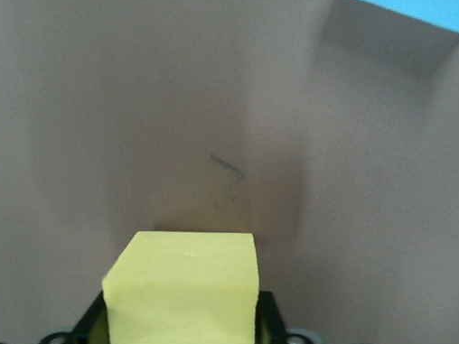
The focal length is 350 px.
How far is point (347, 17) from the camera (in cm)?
16.0
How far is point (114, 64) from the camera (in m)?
0.180
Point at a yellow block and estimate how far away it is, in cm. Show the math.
Location: (180, 290)
Opposite edges: (108, 316), (254, 316)
Size in pixels = 254 - 108 = 146 px
Physical size ≈ 5.7 cm
Distance = focal length × physical size / size in pixels = 350 × 5.7 / 146 = 13.7 cm
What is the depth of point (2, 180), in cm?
20.4
